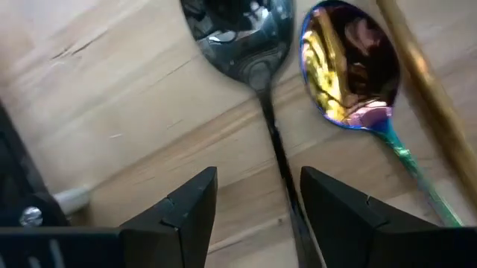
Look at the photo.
For alignment with the iridescent pink-purple spoon at (x=346, y=67), the direction of travel is right.
For alignment with the black spoon at (x=238, y=30), the direction of travel is left.
For alignment with the gold handle at (x=425, y=82), the direction of travel is right.
The fingertips would draw level with the black spoon at (x=238, y=30) after a forward move of 0.015m.
In camera coordinates, the iridescent pink-purple spoon at (x=346, y=67) has a depth of 0.097m.
